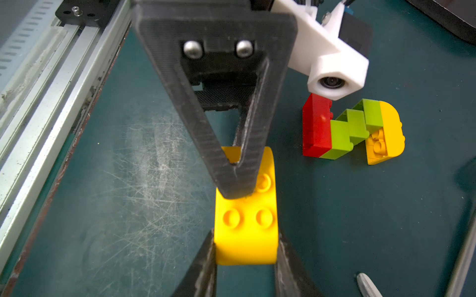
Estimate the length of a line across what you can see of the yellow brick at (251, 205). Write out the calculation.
Physical size ≈ 3.2 cm
Opposite edges: (215, 206), (276, 205)
Apparent size = √((276 - 215)² + (206 - 205)²) = 61 px
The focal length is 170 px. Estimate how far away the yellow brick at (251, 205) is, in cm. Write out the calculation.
Depth = focal length · physical size / apparent size = 170 · 3.2 / 61 = 8.9 cm
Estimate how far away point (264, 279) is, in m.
0.157
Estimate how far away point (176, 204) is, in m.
0.175
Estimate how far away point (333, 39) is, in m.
0.085
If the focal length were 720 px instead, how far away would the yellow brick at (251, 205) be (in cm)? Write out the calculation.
Depth = focal length · physical size / apparent size = 720 · 3.2 / 61 = 37.8 cm
